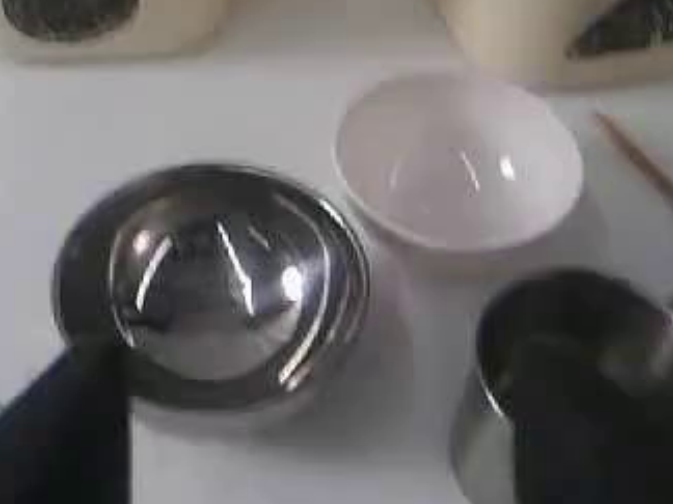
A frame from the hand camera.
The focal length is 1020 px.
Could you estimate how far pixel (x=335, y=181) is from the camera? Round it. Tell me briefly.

The depth is 20 in.

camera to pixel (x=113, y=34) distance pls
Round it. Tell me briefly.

About 21 in from the camera.

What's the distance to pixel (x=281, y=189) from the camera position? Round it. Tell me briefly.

Roughly 16 in from the viewpoint.

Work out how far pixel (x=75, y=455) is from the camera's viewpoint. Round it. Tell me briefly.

4 in, roughly.

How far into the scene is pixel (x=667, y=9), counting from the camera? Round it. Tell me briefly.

21 in from the camera.

